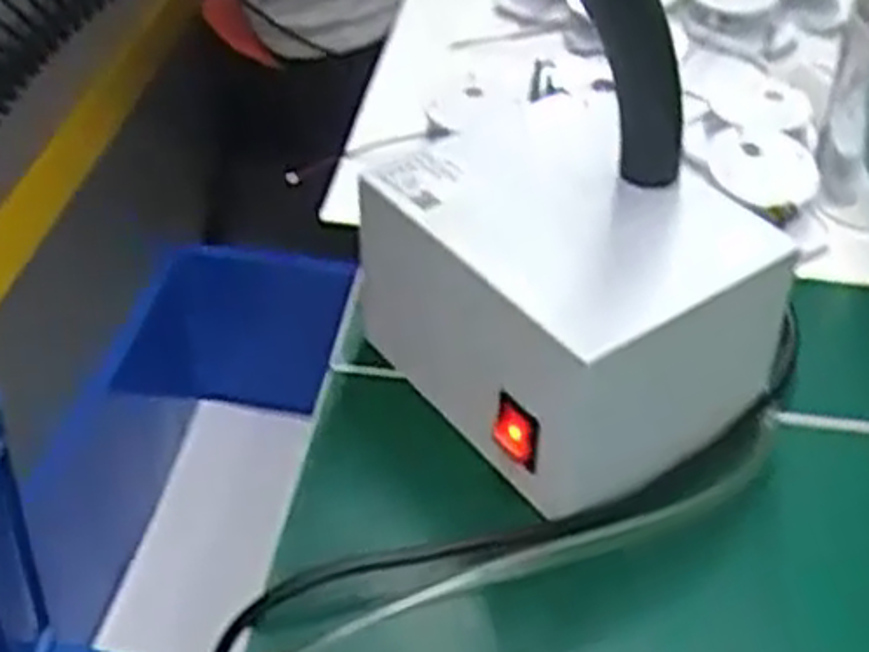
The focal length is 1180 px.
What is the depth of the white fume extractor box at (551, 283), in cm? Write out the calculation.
Endpoints: (405, 150), (703, 445)
Physical size ≈ 19.1 cm
Apparent size = √((703 - 405)² + (445 - 150)²) = 419 px
Depth = focal length × physical size / apparent size = 1180 × 19.1 / 419 = 53.8 cm
